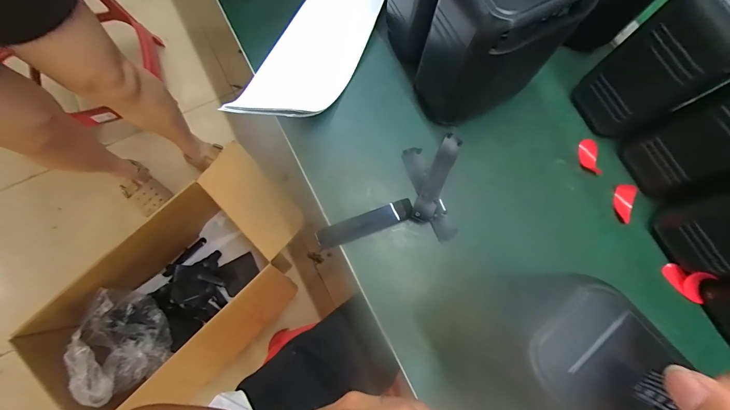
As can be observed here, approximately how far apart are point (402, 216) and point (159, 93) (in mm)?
791

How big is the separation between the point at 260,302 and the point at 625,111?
77.1 cm

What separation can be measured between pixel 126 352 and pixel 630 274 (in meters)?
1.050

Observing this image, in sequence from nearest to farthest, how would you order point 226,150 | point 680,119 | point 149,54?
point 680,119
point 226,150
point 149,54

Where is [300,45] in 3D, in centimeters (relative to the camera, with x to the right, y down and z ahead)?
(-7.9, -19.7, 40.8)

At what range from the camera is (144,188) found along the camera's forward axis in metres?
1.043

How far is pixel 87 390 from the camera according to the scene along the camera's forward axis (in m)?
0.688

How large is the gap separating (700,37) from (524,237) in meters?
0.207

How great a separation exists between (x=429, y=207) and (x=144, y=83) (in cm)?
77.9

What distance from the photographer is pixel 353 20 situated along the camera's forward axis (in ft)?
1.534

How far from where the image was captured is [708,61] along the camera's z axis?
0.250m

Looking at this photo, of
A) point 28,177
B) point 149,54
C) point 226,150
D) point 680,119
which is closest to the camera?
point 680,119

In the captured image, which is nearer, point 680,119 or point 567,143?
point 680,119

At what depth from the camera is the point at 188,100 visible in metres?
1.280

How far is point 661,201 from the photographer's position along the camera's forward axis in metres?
0.339

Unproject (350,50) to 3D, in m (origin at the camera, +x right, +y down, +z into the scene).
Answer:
(-0.022, -0.229, 0.491)

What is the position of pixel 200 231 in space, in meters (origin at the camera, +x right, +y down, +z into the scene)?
(-0.523, 0.083, 1.055)

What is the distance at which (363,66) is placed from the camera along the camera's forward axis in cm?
38.0

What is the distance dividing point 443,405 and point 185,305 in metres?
0.970

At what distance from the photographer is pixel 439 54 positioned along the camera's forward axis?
0.941 feet

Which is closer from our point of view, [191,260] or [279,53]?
[279,53]

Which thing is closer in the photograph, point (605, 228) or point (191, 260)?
point (605, 228)

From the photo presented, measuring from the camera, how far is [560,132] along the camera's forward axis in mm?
368
